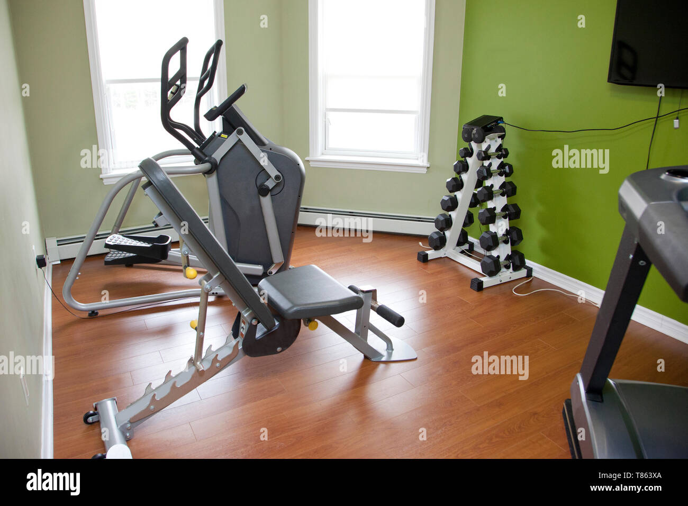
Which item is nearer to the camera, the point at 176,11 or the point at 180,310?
the point at 180,310

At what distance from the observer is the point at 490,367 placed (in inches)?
97.0

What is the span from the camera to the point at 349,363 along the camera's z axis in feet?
8.17

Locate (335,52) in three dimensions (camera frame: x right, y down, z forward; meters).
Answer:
(-0.07, -1.55, 4.12)

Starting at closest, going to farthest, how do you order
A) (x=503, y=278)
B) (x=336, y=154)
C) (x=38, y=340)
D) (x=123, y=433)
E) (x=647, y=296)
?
1. (x=123, y=433)
2. (x=38, y=340)
3. (x=647, y=296)
4. (x=503, y=278)
5. (x=336, y=154)

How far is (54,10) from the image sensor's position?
3.37 meters

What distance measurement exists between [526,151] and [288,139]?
1.92 metres

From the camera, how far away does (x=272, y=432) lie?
201 centimetres

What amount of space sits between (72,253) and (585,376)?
3326mm

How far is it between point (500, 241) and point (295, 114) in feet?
6.49

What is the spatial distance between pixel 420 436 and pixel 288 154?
1614 millimetres

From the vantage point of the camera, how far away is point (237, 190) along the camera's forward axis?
291cm

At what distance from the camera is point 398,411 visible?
2148 mm

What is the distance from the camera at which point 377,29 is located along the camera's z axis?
157 inches

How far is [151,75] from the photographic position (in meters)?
3.78

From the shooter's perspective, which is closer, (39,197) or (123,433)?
(123,433)

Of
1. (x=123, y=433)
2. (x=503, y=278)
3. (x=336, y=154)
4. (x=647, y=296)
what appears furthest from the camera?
(x=336, y=154)

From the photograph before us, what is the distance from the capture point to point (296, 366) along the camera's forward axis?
8.07 feet

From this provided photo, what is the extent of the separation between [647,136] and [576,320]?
1.02 meters

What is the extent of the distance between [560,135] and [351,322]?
1680 millimetres

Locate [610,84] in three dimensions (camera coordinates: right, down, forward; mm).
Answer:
(1440, -908, 2883)

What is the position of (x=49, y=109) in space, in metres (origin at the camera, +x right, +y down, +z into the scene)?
(-1.92, -0.93, 3.48)
